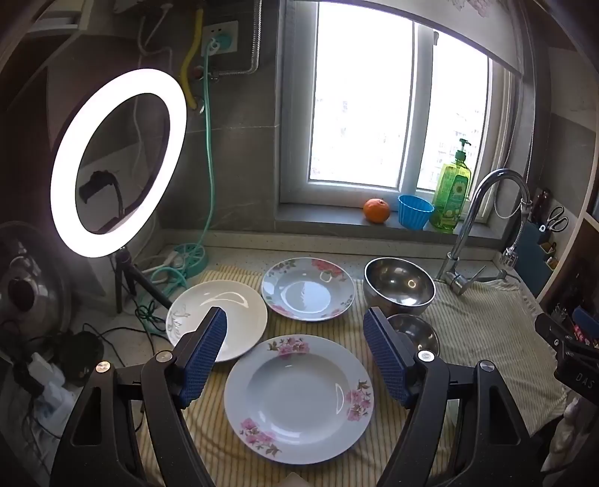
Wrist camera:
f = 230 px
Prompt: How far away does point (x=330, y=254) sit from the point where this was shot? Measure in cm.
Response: It's roughly 62.7 centimetres from the lens.

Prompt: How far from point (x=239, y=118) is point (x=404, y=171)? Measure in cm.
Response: Looks like 50.4 centimetres.

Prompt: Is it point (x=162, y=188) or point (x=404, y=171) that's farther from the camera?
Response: Point (x=404, y=171), I'd say.

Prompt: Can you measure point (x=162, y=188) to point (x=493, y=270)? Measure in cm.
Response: About 96.1 centimetres, straight-line.

